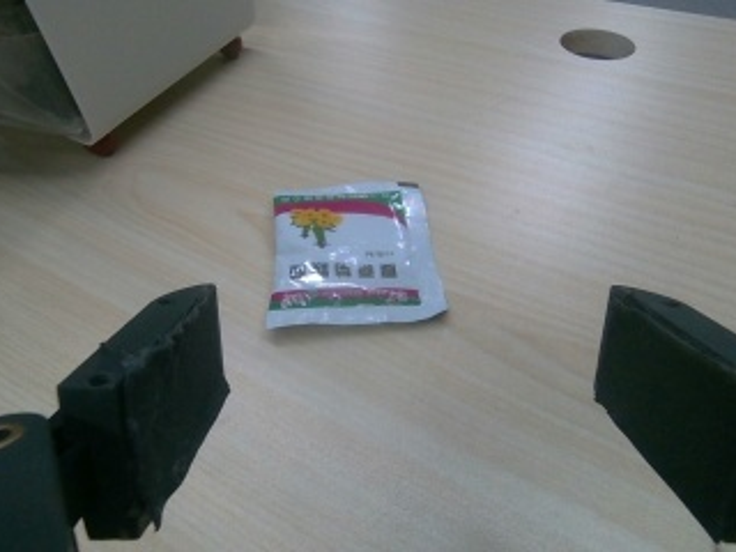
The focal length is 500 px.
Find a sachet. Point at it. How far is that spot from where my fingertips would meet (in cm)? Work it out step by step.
Where the fingertips would meet: at (402, 304), depth ≈ 11.2 cm
Sachet: at (355, 254), depth ≈ 20.5 cm
Ahead = object depth − fingertip depth = 20.5 − 11.2 = 9.3 cm
Right of the fingertips ≈ -1.2 cm
Down from the fingertips ≈ -1.5 cm
Distance = √(ahead² + right² + down²) = √(9.3² + (-1.2)² + (-1.5)²) = 9.5 cm
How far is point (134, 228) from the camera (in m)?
0.23
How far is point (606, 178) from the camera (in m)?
0.25
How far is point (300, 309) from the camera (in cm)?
18.9
